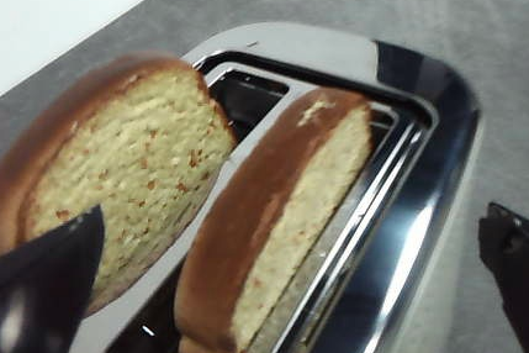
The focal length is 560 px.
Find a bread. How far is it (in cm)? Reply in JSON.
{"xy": [136, 140], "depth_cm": 21.0}
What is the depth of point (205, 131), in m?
0.241
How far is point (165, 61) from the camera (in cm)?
22.0
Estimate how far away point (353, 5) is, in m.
0.687
